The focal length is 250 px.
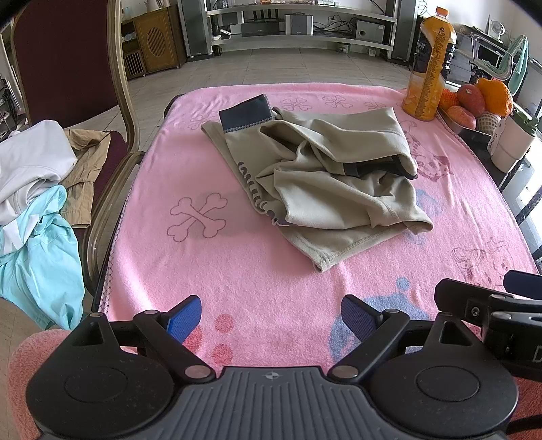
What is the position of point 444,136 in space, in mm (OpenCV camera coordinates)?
(385, -228, 436)

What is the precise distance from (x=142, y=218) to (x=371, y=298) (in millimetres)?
321

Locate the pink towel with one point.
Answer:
(237, 264)

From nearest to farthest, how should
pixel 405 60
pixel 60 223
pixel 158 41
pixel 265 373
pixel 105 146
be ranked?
pixel 265 373 → pixel 60 223 → pixel 105 146 → pixel 158 41 → pixel 405 60

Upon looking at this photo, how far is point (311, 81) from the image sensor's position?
1420mm

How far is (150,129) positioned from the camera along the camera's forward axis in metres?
1.18

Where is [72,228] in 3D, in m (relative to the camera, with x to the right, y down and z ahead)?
(-0.283, -0.014, 0.271)

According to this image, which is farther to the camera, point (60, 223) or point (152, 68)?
point (152, 68)

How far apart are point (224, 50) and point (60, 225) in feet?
7.82

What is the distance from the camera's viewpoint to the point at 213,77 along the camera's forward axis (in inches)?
59.79

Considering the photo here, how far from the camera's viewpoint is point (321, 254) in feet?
0.91

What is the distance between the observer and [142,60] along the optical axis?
1587 millimetres

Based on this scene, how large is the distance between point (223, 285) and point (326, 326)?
4.75 inches

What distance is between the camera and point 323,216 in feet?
0.93

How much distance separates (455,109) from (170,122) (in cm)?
65.1

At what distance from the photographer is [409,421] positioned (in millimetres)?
38

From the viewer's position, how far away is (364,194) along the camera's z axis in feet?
0.92

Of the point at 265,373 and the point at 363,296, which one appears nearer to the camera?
the point at 265,373
